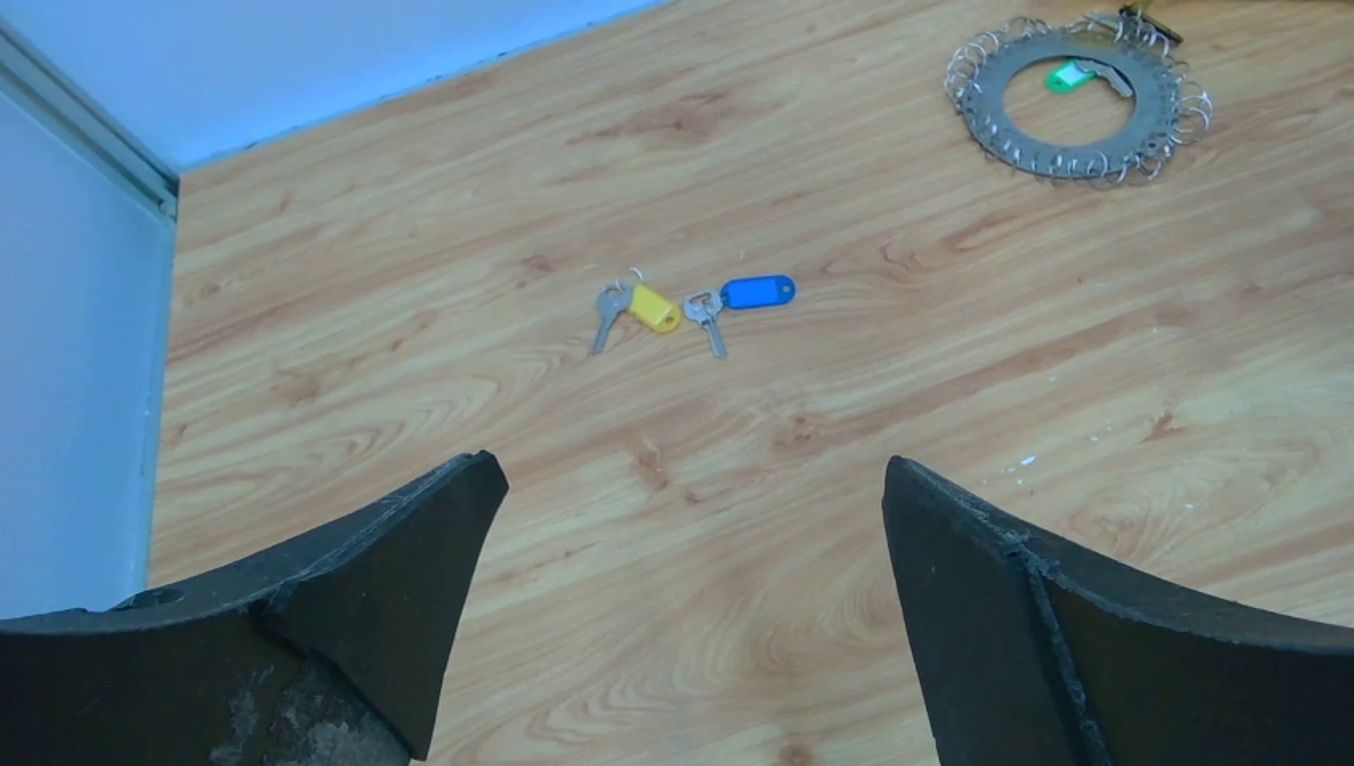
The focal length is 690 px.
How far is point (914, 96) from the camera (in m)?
0.512
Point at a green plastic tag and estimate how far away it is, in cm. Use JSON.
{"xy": [1068, 75], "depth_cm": 49.3}
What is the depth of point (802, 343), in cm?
43.1
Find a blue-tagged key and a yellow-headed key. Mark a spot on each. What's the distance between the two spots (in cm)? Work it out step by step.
Blue-tagged key: at (759, 291), depth ≈ 44.9 cm
Yellow-headed key: at (650, 310), depth ≈ 45.5 cm
Gap in the image plane ≈ 7.2 cm
Depth gap = 45.5 − 44.9 = 0.6 cm
Distance = √(gap in the image plane² + depth gap²) = √(7.2² + 0.6²) = 7.2 cm
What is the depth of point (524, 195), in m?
0.529
